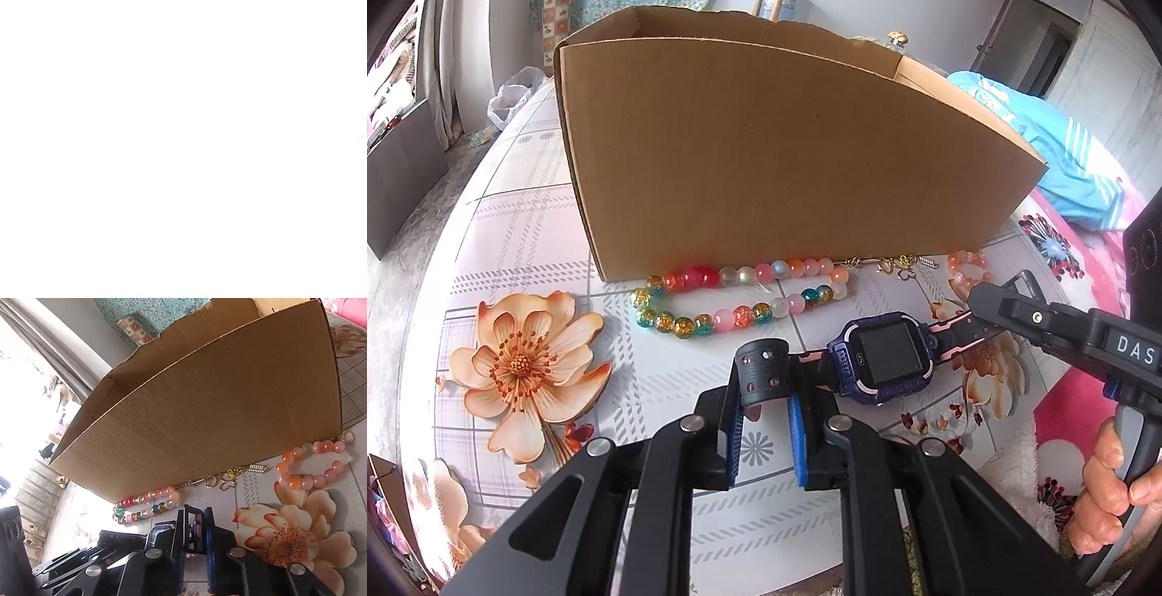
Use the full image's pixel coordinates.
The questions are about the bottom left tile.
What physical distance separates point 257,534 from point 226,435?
7.8cm

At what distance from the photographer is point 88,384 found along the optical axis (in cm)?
170.6

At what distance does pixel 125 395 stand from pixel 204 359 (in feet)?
1.034

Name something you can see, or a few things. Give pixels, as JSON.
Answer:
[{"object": "peach bead bracelet", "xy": [313, 464]}]

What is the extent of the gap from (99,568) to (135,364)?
1.096ft

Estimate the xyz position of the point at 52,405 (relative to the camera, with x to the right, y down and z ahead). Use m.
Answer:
(-1.505, -0.521, 1.862)

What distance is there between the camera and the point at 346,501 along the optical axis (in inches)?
3.79

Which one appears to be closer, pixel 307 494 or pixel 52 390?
pixel 307 494

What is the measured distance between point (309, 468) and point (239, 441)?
6.1 centimetres

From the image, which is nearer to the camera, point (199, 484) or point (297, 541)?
point (297, 541)

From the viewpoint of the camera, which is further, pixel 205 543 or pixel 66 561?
pixel 66 561

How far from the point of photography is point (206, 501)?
0.575 feet

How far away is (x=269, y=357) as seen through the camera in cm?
8.9

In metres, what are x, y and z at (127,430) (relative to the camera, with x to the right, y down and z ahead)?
(-0.042, -0.013, 0.143)

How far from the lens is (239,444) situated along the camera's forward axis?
0.147 m

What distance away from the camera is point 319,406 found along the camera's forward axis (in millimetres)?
107

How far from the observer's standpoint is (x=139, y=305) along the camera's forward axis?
165.1 centimetres

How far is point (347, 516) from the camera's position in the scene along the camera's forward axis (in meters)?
0.090
